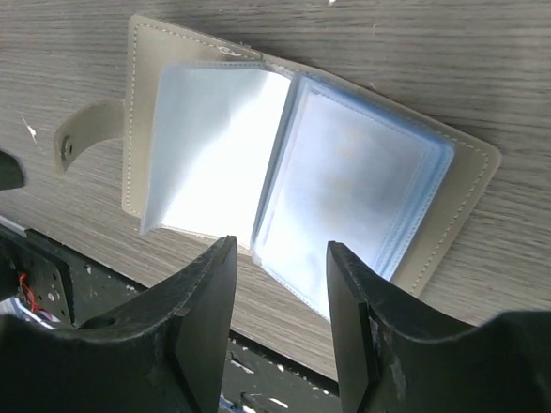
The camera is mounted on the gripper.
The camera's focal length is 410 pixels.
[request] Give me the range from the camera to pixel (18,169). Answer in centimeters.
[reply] 18 cm
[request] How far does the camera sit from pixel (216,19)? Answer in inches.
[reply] 7 in
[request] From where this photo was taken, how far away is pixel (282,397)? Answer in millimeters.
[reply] 253 mm
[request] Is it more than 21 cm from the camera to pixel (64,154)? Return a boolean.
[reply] false
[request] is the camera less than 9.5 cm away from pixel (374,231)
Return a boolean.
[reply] false
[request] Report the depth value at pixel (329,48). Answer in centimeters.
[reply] 16 cm
